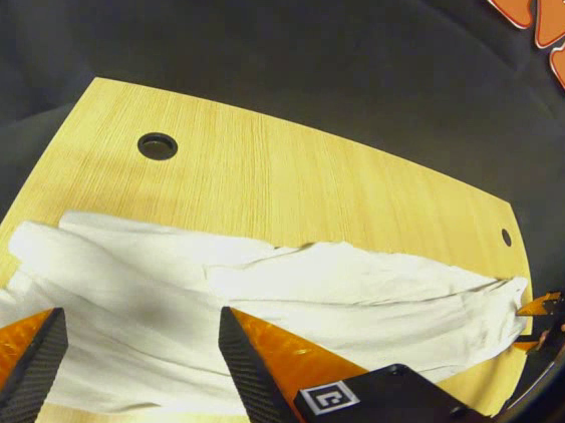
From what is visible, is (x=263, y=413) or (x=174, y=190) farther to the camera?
(x=174, y=190)

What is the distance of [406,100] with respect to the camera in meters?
0.486

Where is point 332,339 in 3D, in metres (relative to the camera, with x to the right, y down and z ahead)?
(0.069, 0.158, 0.336)

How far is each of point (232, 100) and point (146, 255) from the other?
0.323 m

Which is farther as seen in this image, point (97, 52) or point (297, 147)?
point (297, 147)

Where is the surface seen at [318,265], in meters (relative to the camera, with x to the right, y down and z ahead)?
(0.047, 0.072, 0.384)

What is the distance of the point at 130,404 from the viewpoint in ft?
0.688

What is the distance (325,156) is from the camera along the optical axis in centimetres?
53.6

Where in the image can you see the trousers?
[246,305]

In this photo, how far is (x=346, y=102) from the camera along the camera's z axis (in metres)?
0.494

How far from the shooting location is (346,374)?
0.327ft

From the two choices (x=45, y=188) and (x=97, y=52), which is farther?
(x=97, y=52)

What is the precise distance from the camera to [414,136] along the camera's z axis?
0.567m

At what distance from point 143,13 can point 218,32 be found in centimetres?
10.5

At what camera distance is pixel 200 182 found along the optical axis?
15.45 inches

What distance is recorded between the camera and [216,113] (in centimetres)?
48.8

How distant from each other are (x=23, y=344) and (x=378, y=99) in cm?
54.5

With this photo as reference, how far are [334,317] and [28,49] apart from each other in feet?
1.854
